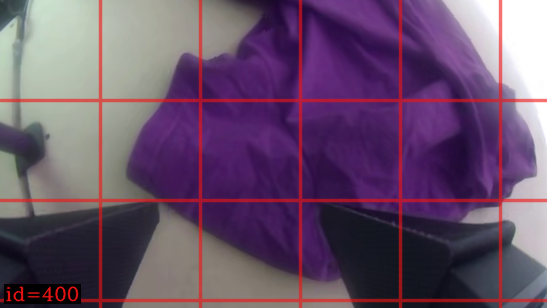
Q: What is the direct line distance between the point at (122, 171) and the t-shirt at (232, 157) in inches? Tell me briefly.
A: Approximately 4.1 inches.
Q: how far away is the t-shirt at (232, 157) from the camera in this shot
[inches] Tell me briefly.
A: Around 7.7 inches.
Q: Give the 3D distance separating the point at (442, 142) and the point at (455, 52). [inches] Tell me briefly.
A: 5.3 inches
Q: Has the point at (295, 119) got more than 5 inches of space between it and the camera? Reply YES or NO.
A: YES
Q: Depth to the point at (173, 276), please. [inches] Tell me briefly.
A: 7.7 inches or so.
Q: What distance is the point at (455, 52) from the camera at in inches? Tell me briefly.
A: Around 10.1 inches.
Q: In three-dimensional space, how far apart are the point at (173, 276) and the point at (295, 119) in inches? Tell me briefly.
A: About 6.6 inches apart.
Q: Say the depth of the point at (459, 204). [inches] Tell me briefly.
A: Roughly 8.7 inches.
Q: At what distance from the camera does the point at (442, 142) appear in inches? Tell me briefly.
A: It's about 8.9 inches away.
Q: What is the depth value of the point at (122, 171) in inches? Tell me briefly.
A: Around 8.1 inches.
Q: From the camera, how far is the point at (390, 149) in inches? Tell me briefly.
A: Looks like 7.5 inches.
